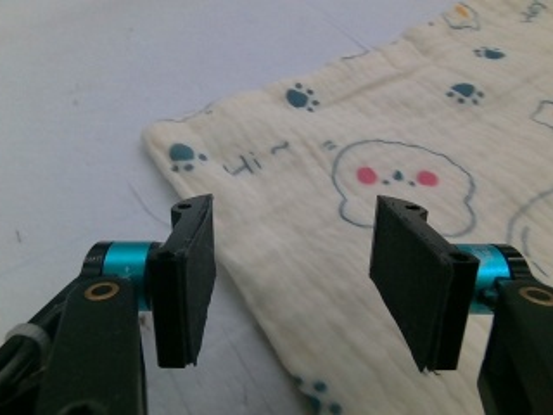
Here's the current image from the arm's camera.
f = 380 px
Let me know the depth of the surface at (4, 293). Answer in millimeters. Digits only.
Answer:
117
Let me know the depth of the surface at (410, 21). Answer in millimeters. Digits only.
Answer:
235
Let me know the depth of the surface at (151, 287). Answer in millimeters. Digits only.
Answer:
70
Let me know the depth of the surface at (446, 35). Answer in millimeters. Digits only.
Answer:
230
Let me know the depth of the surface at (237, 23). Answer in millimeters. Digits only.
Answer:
217
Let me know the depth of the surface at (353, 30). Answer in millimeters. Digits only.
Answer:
223
